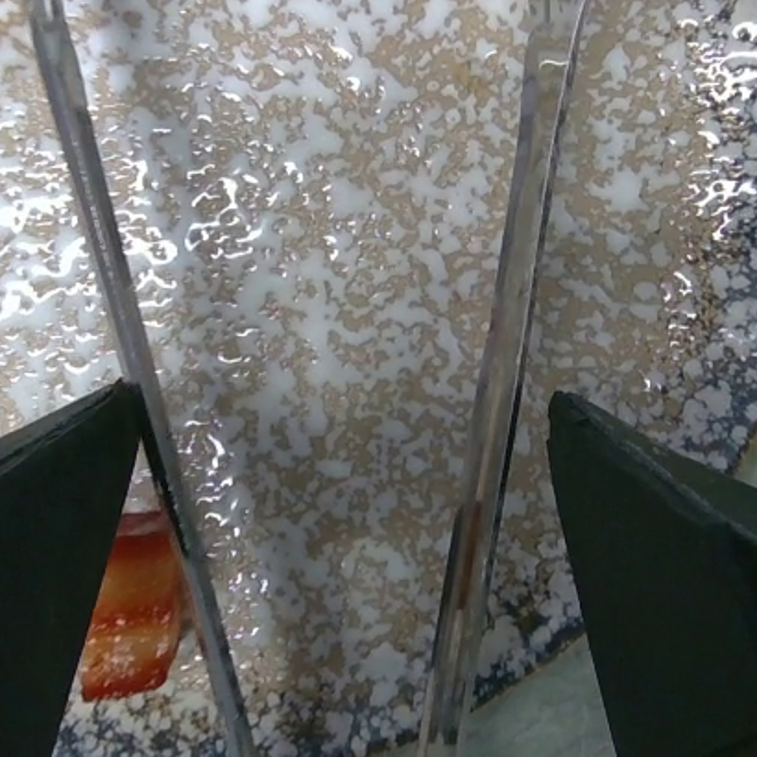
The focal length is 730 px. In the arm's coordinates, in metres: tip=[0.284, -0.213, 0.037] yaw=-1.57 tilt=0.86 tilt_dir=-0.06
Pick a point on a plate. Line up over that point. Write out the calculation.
Plate: pixel (301, 41)
Where the gripper would land: (339, 393)
Offset right in the picture ≈ -0.009 m
Offset up in the picture ≈ 0.079 m
Picture right, in the arm's axes = (cos(yaw), sin(yaw)) = (cos(-1.57), sin(-1.57)) = (0.001, -1.000)
Picture up, in the arm's axes = (-sin(yaw), cos(yaw)) = (1.000, 0.001)
Move = offset right × picture right + offset up × picture up = -0.009 × (0.001, -1.000) + 0.079 × (1.000, 0.001) = (0.079, 0.009) m
Target = tip + move = (0.284, -0.213) + (0.079, 0.009) = (0.363, -0.204) m
Distance to move = √(0.079² + 0.009²) = 0.080 m
Lined up already (within 0.02 m)? 0.080 ≥ 0.02, so no
